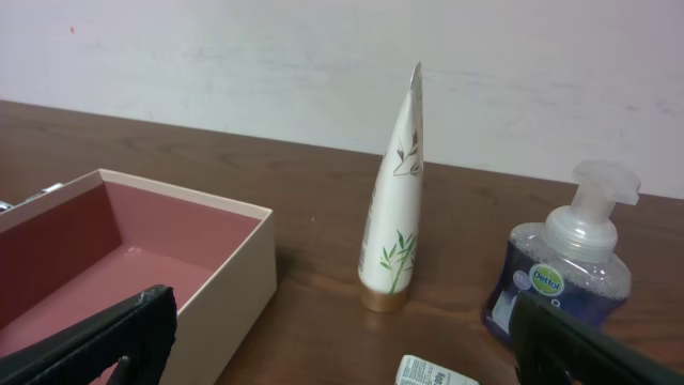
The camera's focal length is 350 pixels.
Which of these is closer to the viewer: the spot at pixel column 596, row 113 or the spot at pixel column 298, row 287?

spot at pixel column 298, row 287

From the spot at pixel column 181, row 208, how far is the spot at pixel column 298, row 287, in cm? Just the number.

13.2

distance camera the spot at pixel column 249, row 261
Give it in cm. Just the number.

25.7

How do the spot at pixel column 379, row 263 and the spot at pixel column 290, row 209 compare, which is closer to the camera?

spot at pixel column 379, row 263

